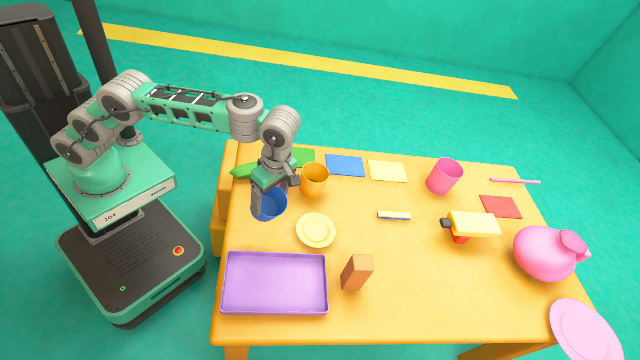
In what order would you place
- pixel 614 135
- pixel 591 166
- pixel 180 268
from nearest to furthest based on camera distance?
pixel 180 268, pixel 591 166, pixel 614 135

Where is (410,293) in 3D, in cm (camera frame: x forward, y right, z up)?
(103.6, 28.9, -36.2)

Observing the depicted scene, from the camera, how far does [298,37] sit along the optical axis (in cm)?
349.7

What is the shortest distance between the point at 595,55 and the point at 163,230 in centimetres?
489.3

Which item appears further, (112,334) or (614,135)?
(614,135)

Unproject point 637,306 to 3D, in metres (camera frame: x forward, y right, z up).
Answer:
(2.146, 2.098, -0.836)

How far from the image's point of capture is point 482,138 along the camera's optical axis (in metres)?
3.01

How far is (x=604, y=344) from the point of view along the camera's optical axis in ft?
3.45

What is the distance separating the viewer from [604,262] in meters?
2.33

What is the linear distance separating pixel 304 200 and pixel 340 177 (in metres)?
0.19

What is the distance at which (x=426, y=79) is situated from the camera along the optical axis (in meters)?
3.49

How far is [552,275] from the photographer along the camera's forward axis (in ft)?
3.59

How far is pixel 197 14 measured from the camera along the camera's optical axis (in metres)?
3.26

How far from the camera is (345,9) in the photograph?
3.30 metres

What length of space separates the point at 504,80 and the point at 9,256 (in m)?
4.62

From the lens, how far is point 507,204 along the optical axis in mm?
1372

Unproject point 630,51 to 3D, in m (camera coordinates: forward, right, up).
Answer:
(3.451, 3.300, 1.366)

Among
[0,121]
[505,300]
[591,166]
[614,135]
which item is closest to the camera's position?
[505,300]

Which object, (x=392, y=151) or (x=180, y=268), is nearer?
(x=180, y=268)

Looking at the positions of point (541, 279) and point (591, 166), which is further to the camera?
point (591, 166)

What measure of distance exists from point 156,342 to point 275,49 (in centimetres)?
275.4

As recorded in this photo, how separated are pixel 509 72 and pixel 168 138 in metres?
3.92

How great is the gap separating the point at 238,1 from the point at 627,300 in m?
3.96
